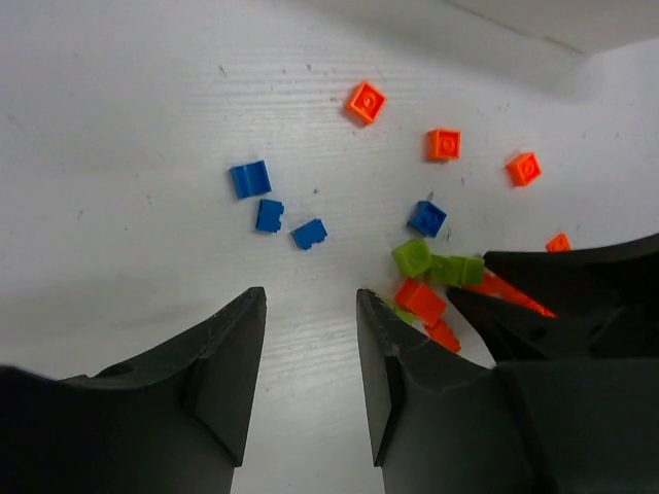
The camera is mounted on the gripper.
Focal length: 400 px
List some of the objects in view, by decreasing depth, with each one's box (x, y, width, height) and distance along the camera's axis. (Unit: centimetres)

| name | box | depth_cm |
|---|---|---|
| orange plastic block | [506, 152, 37, 34] | 24.8 |
| blue plastic block | [407, 201, 40, 37] | 23.0 |
| orange plastic block | [427, 129, 34, 31] | 22.6 |
| green plastic block | [392, 239, 40, 39] | 22.6 |
| orange plastic block | [395, 279, 52, 47] | 22.4 |
| orange plastic block | [345, 81, 42, 44] | 21.0 |
| blue plastic block | [291, 219, 36, 31] | 20.7 |
| blue plastic block | [255, 199, 29, 34] | 19.9 |
| blue plastic block | [231, 161, 41, 38] | 19.5 |

